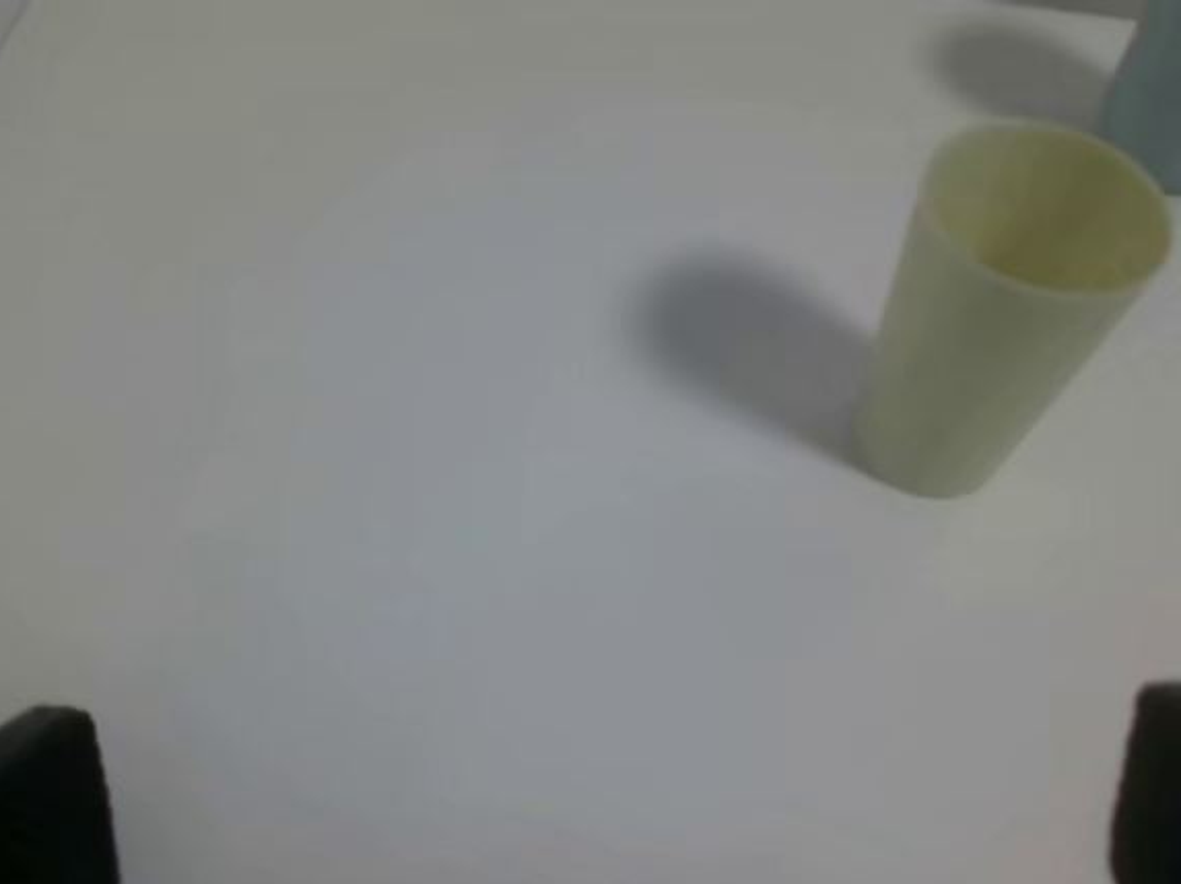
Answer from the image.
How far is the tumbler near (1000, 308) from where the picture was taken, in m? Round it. Approximately 0.31 m.
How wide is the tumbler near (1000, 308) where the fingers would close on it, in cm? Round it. 6 cm, roughly.
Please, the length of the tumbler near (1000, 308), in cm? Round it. That's around 12 cm.
